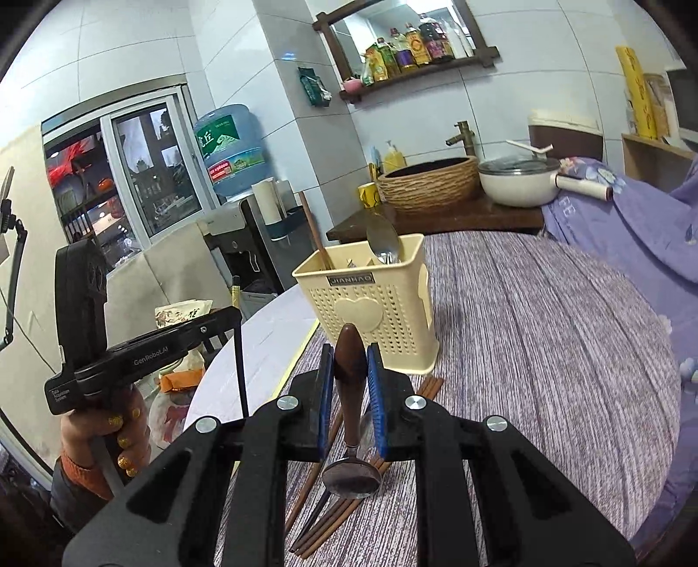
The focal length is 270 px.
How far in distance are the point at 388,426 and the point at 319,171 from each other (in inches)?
42.91

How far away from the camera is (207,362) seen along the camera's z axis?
2.071 ft

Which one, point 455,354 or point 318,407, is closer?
point 318,407

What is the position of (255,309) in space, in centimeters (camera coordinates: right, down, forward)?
(-45.1, 13.6, 124.8)

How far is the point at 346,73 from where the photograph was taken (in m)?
1.02

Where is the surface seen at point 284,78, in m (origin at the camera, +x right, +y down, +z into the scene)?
(-0.260, -0.817, 0.833)

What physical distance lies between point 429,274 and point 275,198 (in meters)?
0.67

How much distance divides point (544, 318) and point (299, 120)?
1048 millimetres

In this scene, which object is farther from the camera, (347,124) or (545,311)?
(347,124)

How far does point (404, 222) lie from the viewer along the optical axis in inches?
34.15

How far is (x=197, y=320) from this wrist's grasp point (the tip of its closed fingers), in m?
0.13

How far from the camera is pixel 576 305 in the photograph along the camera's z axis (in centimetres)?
28.4

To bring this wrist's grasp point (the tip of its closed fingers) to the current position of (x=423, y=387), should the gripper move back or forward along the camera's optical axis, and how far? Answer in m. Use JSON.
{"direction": "forward", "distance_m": 0.155}

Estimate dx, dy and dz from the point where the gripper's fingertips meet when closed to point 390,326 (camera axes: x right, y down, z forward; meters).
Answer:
(0.044, 0.013, 0.158)

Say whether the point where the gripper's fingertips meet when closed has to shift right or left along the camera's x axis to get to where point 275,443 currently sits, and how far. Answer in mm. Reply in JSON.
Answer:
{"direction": "left", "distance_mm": 20}

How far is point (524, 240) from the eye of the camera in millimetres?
493

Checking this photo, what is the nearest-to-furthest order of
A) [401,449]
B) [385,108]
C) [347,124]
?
[401,449] → [385,108] → [347,124]

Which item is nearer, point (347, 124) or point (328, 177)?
point (328, 177)

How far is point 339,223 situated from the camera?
3.711 feet

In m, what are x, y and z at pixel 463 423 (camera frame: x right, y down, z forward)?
(0.034, 0.042, 0.066)

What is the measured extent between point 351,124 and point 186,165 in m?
0.84

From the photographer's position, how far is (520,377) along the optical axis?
0.793 ft

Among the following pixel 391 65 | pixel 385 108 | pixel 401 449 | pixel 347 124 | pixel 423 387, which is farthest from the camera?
pixel 347 124

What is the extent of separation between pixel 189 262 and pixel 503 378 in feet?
4.03

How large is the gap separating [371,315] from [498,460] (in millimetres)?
238

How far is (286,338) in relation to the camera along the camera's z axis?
1.553 feet

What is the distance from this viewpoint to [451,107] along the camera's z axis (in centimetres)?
91.7
